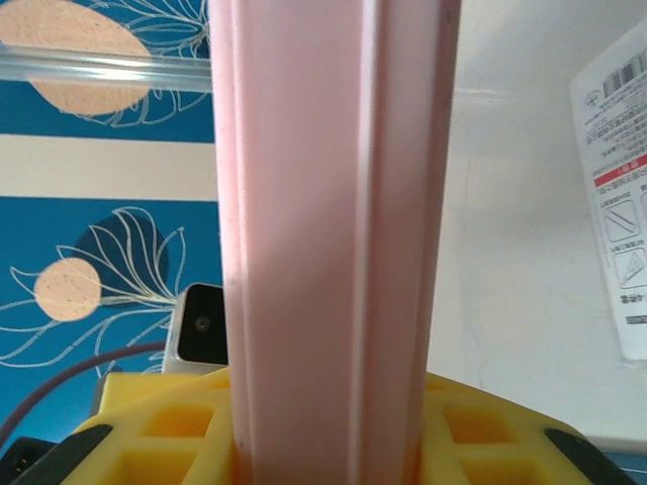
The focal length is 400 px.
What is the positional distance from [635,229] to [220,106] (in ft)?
0.989

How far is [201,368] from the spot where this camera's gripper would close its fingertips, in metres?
0.125

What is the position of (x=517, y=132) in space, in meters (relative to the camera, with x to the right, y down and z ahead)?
(0.193, -0.108, 0.389)

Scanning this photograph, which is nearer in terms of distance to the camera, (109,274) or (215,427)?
(215,427)

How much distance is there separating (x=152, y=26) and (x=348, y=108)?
0.709 metres

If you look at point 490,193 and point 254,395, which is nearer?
point 254,395

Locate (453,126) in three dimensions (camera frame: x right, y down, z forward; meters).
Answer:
(0.175, -0.154, 0.525)

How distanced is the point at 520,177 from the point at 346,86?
1.275 feet

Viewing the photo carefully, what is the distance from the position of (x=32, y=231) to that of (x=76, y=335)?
0.616ft

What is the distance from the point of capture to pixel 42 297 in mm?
639

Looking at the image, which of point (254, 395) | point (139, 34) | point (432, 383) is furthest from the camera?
point (139, 34)

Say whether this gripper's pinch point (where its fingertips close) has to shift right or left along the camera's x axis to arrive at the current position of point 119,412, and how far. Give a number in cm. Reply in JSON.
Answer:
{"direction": "left", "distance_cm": 3.5}

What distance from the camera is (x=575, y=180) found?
1.027ft

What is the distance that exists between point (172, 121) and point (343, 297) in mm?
748

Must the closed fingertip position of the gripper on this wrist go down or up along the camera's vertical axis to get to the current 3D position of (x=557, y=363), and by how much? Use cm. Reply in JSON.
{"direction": "down", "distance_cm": 6.7}

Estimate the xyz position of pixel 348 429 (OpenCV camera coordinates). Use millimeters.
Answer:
(4, 26, 55)

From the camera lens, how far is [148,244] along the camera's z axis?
2.216ft

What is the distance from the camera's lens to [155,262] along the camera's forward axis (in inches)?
26.50

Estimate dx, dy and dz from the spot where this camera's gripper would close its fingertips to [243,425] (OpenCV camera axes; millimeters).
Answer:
(-13, -6, -35)

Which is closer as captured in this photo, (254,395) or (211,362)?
(254,395)

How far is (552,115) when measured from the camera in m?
0.340

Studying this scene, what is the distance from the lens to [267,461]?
0.188 feet

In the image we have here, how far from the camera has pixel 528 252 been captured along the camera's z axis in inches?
14.50

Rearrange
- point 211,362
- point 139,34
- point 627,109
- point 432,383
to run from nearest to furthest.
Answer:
point 432,383
point 211,362
point 627,109
point 139,34

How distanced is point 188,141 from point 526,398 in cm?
63.9

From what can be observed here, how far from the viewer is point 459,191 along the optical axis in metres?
0.505

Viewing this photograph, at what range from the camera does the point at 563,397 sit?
1.051 feet
